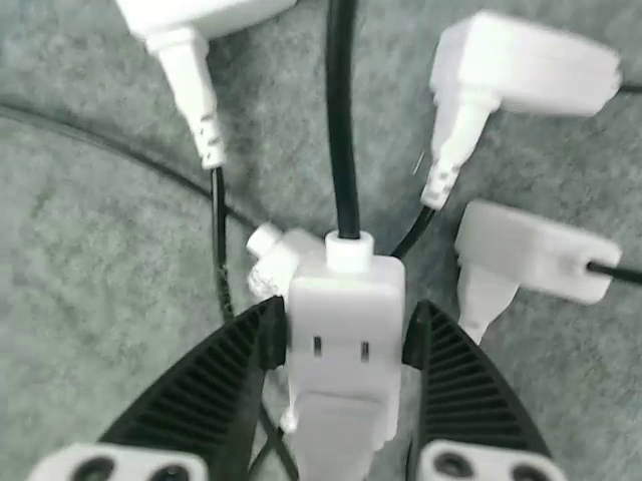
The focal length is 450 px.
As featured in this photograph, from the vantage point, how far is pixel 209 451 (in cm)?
8.1

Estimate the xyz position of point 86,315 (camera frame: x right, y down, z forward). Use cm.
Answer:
(-8.8, 2.7, 16.4)

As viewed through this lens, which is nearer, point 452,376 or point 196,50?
point 452,376

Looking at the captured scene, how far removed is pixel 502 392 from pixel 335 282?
0.154 feet

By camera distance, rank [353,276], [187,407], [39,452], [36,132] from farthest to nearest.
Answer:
[39,452], [36,132], [353,276], [187,407]

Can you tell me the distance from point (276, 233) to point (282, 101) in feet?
0.151

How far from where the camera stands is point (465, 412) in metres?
0.089

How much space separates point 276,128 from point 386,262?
0.065m

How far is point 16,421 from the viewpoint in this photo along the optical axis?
17.0 centimetres

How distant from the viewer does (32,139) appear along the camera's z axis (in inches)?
5.91

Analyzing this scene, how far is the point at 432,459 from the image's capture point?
73 mm

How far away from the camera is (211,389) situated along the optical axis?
95 millimetres

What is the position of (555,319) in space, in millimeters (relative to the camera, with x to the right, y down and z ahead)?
(92, 32, 186)

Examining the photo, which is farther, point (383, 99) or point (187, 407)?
point (383, 99)

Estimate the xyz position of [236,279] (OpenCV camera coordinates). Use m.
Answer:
(-0.035, 0.014, 0.167)

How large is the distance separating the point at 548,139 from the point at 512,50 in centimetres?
4.9

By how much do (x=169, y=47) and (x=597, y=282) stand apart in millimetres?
138

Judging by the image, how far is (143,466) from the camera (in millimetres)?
71

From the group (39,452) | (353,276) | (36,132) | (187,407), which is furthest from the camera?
(39,452)

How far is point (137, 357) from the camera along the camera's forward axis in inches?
6.67

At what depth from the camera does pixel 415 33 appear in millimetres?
157

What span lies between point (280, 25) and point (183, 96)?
44 mm

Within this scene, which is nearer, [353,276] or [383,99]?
[353,276]
